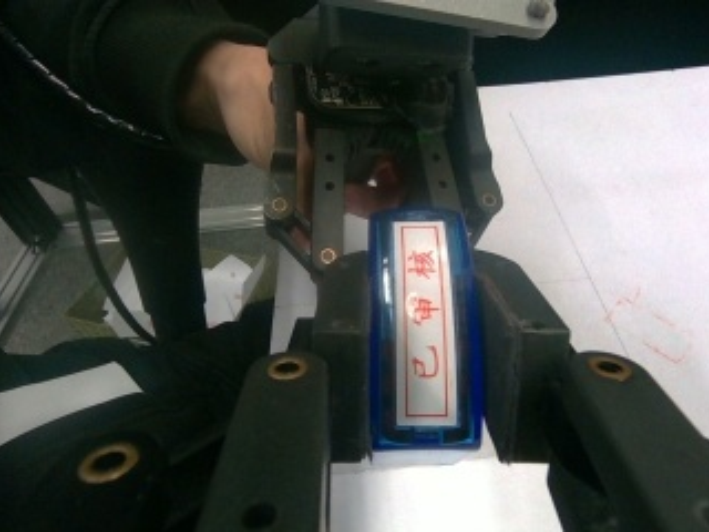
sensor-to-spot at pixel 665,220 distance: 0.321 m.
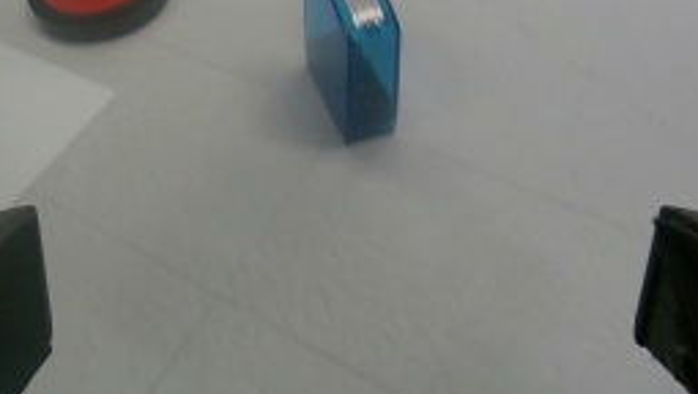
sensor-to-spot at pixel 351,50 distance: 0.199 m.
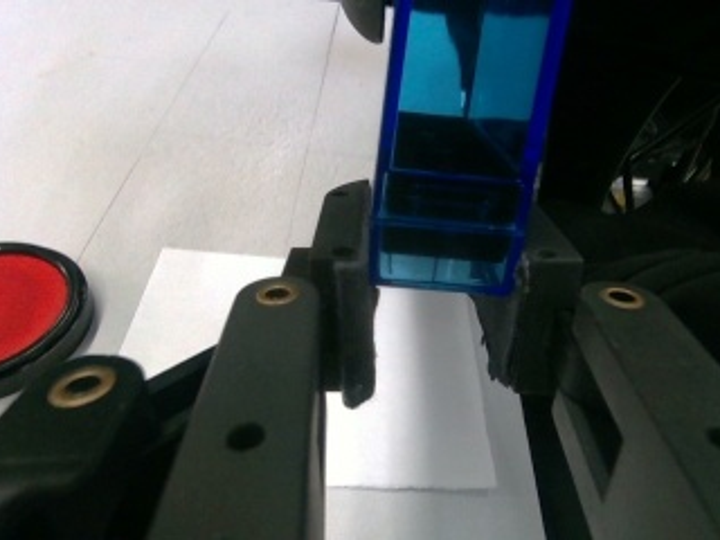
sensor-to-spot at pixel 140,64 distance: 0.349 m.
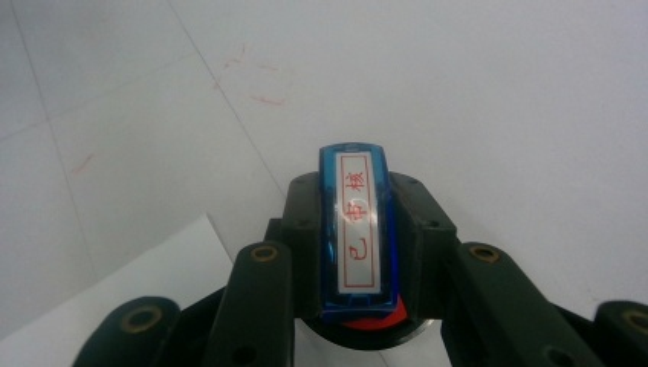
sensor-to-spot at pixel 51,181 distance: 0.171 m.
